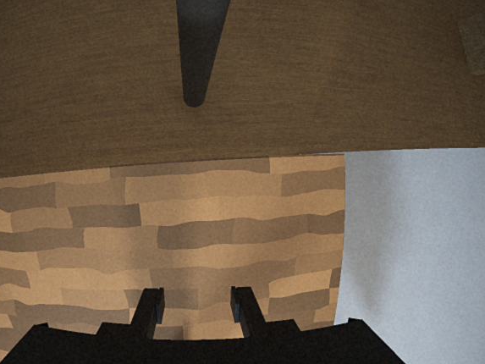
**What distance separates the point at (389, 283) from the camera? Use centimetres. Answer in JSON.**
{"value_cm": 57.9}

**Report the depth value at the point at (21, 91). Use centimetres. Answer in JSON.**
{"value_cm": 90.1}

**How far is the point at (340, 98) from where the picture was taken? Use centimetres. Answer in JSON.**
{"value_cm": 120.6}

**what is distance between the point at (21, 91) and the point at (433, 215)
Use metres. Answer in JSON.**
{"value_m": 1.562}

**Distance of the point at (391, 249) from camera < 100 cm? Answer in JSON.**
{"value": true}

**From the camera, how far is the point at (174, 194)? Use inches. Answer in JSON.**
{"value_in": 10.4}

